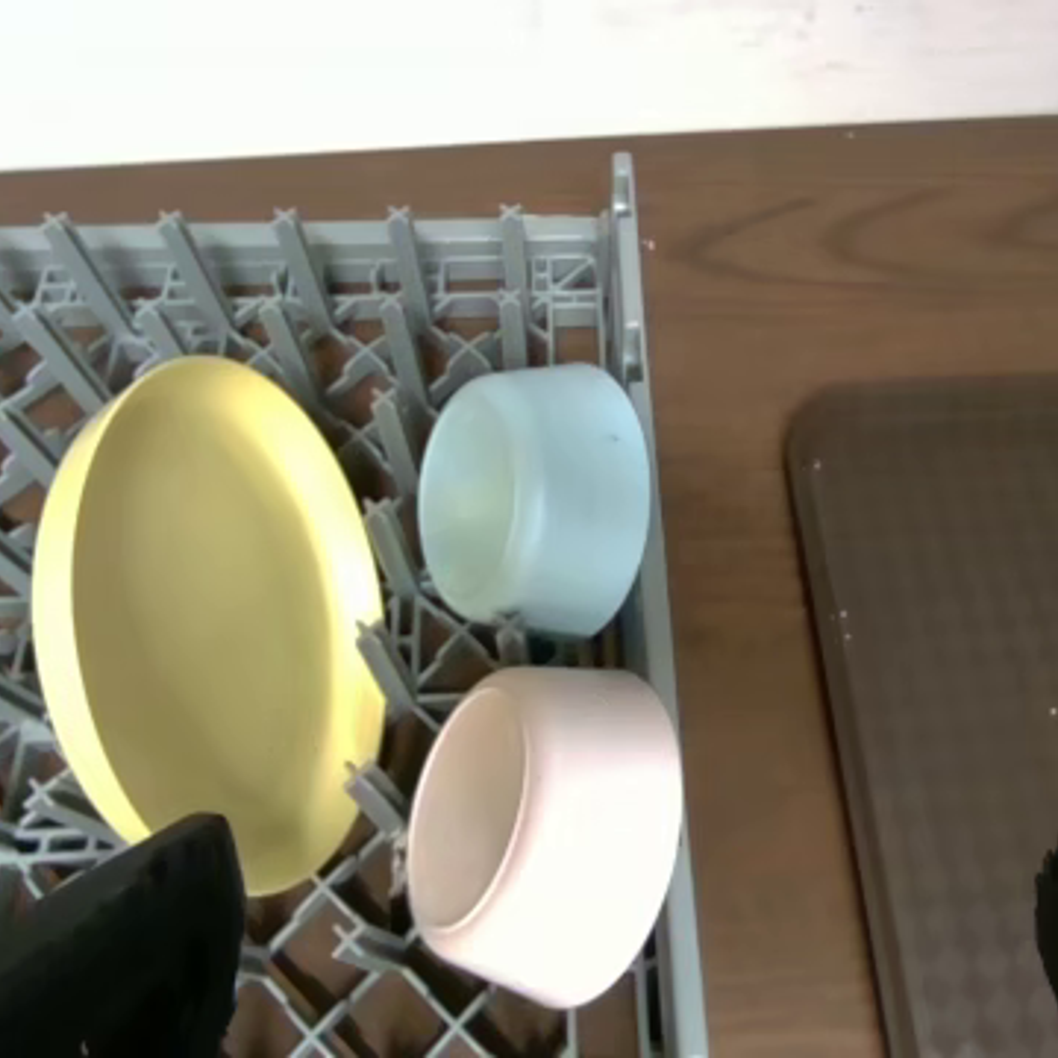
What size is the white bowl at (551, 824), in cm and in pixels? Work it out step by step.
Actual size ≈ 10.7 cm
Edge pixels: (487, 980), (606, 670)
Size in the image = √((606 − 487)² + (980 − 670)²) = 332 px
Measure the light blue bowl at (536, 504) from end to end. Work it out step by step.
Actual size ≈ 10.2 cm
Edge pixels: (534, 368), (534, 630)
Size in the image = 630 − 368 = 262 px
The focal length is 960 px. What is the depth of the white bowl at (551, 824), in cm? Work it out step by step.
Depth = focal length × actual size / size in the image = 960 × 10.7 / 332 = 30.9 cm
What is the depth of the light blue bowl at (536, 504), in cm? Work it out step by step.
Depth = focal length × actual size / size in the image = 960 × 10.2 / 262 = 37.4 cm
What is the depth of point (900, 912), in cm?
40.2
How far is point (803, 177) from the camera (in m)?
0.604
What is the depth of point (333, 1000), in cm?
37.6
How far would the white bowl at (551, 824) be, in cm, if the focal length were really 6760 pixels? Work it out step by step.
Depth = focal length × actual size / size in the image = 6760 × 10.7 / 332 = 217.9 cm
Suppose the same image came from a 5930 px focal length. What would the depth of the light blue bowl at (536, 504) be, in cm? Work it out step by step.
Depth = focal length × actual size / size in the image = 5930 × 10.2 / 262 = 230.9 cm
